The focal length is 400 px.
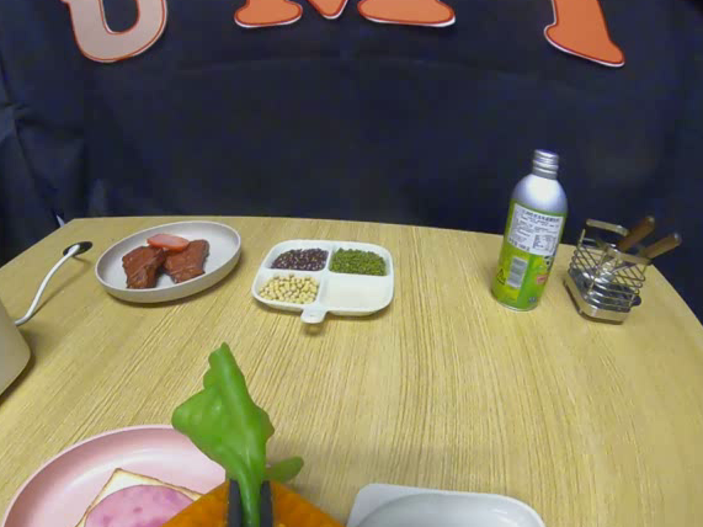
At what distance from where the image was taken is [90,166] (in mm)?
875

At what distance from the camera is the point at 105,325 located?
39.3cm

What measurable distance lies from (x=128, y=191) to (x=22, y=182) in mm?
341

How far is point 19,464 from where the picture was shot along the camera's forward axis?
204mm

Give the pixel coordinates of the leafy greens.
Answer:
[225, 422]

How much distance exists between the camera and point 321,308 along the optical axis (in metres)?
0.401

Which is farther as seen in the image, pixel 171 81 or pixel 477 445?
pixel 171 81

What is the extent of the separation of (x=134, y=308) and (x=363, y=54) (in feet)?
1.909

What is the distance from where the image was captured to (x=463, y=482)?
0.239 meters

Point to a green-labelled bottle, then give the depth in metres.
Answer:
(531, 232), 0.392 metres

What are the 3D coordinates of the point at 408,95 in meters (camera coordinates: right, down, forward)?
(0.111, -0.327, 0.632)

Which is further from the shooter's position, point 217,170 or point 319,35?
point 217,170

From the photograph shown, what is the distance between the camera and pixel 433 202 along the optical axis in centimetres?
72.1

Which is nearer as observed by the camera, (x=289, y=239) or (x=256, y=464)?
(x=256, y=464)

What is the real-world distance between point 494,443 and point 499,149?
0.552 m

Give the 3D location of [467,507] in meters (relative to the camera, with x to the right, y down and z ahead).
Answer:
(0.085, 0.169, 0.206)

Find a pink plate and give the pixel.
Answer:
(43, 510)

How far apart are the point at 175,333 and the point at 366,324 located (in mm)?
200

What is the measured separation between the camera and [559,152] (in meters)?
0.622

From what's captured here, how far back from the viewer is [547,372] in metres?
0.348
